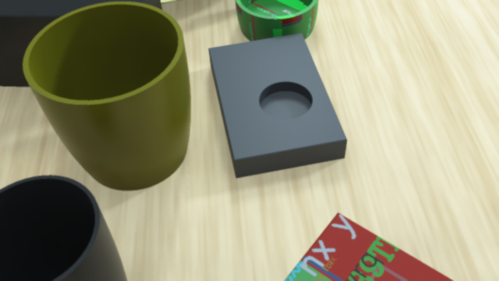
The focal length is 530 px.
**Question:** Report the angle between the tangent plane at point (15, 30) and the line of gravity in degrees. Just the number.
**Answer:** 0

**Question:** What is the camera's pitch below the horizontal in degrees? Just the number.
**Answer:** 49

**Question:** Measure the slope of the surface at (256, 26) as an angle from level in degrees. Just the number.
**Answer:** 88

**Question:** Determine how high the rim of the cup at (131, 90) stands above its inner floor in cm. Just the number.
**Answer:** 7.4

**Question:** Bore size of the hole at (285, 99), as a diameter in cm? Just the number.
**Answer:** 3.4

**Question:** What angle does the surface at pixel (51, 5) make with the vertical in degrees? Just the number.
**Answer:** 90

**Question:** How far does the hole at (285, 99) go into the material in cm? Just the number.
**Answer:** 0.9

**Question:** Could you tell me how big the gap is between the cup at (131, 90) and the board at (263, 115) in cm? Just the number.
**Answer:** 2.1

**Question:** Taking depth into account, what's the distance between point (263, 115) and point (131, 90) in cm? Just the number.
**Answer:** 8.8

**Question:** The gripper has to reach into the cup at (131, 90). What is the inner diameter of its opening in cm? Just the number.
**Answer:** 7.6

